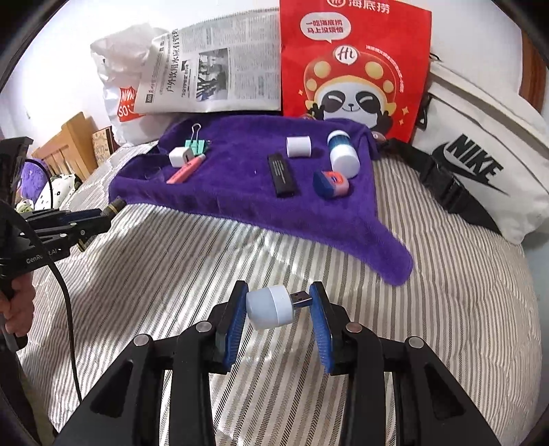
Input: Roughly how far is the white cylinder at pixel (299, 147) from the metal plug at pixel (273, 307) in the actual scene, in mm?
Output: I'd say 230 mm.
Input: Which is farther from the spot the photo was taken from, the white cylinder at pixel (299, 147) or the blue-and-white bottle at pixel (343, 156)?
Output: I think the white cylinder.
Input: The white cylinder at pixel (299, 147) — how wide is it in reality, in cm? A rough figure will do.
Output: 3 cm wide.
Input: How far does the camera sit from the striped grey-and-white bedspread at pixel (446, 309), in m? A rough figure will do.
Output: 0.14 m.
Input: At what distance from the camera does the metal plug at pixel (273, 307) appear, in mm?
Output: Close to 99 mm.
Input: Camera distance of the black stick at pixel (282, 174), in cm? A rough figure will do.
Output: The depth is 24 cm.
